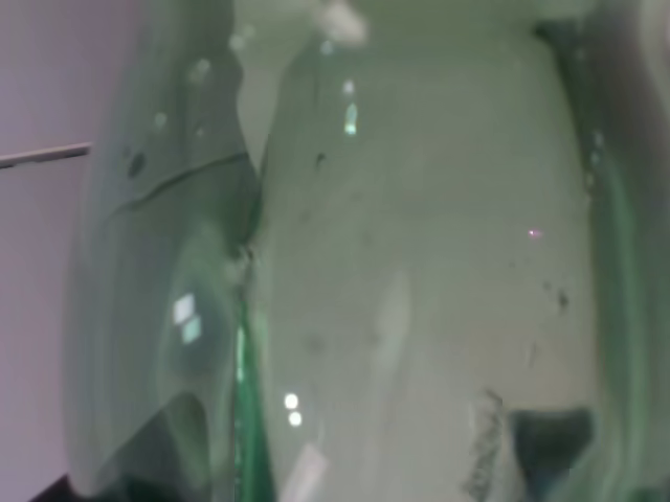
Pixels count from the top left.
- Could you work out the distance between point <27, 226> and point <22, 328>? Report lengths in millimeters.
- ~62 mm
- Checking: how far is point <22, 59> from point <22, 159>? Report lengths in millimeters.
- ~60 mm
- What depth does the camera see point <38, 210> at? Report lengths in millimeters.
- ~392 mm
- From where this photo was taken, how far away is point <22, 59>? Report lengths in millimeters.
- ~388 mm
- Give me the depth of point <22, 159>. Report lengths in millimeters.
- ~394 mm
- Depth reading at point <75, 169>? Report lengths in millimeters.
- ~397 mm
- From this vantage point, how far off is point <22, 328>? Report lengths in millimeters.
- ~383 mm
